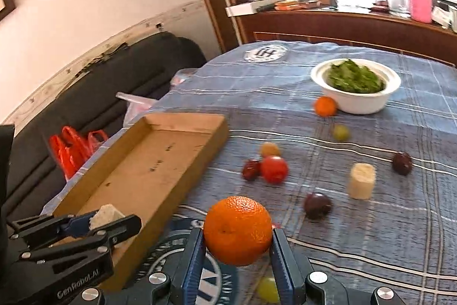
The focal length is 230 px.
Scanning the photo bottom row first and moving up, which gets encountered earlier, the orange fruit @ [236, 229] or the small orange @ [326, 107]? the orange fruit
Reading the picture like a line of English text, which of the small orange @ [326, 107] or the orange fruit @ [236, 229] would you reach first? the orange fruit
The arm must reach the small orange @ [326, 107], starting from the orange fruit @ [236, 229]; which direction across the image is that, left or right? right
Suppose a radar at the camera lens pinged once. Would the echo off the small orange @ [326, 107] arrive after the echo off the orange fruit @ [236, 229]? yes
